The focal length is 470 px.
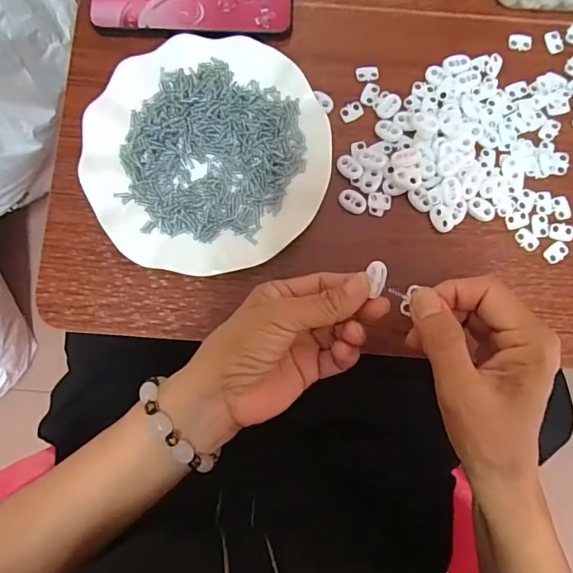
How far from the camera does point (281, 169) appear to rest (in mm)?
366

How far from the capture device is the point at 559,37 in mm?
393

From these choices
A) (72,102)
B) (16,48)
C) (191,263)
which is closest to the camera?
(191,263)

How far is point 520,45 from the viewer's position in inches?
15.49

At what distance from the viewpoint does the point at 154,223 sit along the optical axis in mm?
359

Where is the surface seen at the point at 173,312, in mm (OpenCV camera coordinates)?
(-87, 20, 364)

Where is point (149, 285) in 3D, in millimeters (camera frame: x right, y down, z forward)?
(-109, -1, 373)

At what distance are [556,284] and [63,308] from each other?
389 mm

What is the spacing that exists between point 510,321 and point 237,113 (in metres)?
0.251

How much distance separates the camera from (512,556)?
0.276 m

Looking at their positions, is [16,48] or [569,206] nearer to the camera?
[569,206]

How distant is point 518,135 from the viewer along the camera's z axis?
380 mm

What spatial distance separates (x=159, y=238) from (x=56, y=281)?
0.092m

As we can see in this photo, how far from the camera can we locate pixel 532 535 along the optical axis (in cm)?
26.9

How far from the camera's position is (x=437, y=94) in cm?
38.4

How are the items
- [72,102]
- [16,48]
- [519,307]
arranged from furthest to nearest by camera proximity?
[16,48], [72,102], [519,307]

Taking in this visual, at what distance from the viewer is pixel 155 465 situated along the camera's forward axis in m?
0.274

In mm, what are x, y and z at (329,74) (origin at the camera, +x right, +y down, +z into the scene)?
(35, -176, 392)

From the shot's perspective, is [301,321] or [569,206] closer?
[301,321]

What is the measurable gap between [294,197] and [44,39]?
1.579 ft

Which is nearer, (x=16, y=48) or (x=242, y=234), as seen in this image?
(x=242, y=234)

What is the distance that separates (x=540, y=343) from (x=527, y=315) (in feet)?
0.051

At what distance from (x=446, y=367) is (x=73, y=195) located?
1.002 feet
